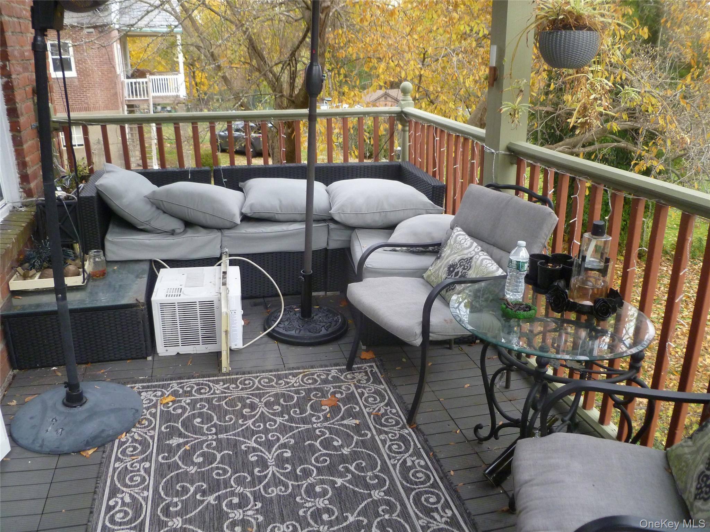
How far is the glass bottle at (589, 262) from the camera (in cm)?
196.6
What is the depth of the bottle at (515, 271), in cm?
200.5
